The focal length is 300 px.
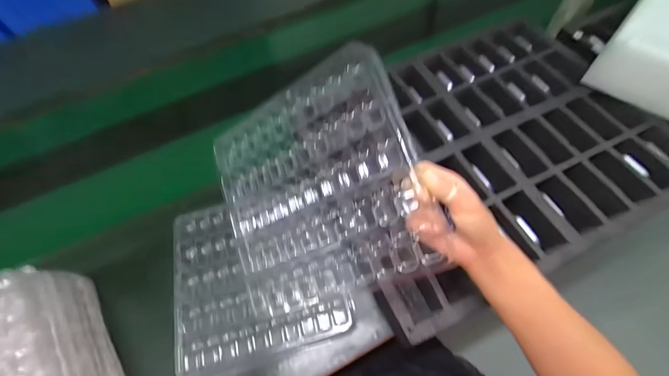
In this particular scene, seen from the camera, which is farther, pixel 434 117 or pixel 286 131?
pixel 434 117

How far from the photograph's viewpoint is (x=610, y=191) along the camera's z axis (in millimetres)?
454

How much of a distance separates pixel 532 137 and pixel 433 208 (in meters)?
0.31

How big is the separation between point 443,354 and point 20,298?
0.64 m

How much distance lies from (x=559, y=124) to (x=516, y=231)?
0.22 m

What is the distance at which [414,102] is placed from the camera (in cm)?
54.0

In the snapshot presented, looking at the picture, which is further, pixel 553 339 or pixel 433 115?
pixel 433 115

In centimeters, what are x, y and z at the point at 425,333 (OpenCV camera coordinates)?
(11.2, 17.8, 37.1)

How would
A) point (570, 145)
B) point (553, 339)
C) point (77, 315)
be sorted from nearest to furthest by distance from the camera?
point (553, 339)
point (77, 315)
point (570, 145)

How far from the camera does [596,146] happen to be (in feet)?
1.54

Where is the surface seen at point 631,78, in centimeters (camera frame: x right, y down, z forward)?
(98.6, -36.5, 100.3)

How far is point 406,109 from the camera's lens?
1.755ft

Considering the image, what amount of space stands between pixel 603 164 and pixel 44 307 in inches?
32.51

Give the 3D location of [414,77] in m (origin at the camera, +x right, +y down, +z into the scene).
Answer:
(0.150, -0.208, 0.570)

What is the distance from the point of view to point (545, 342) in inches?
12.16

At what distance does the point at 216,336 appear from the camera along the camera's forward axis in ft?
1.48

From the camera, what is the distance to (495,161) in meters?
0.47

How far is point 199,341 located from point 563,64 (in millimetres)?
785

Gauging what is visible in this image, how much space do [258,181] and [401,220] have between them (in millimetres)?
197

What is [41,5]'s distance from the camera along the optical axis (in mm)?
1652

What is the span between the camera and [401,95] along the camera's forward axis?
22.01 inches

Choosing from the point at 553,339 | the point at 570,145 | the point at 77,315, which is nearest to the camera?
the point at 553,339
